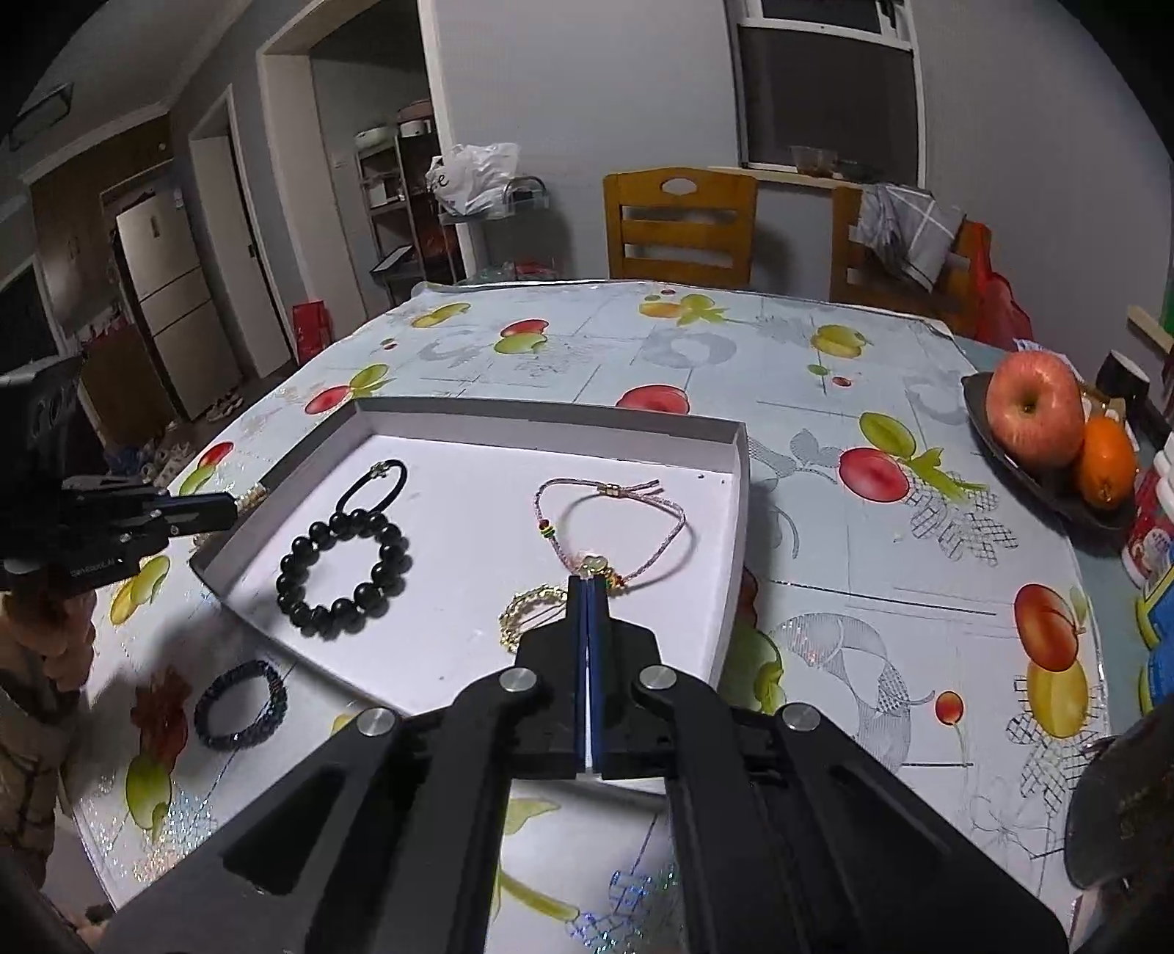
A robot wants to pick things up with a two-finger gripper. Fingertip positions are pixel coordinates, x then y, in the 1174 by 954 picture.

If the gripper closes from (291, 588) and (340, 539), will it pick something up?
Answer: No

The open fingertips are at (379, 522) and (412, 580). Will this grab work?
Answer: No

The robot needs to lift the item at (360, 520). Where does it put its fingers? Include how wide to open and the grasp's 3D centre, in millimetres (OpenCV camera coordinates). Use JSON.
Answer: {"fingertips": [[263, 604], [329, 569]], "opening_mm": 52, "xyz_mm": [-171, 63, 224]}

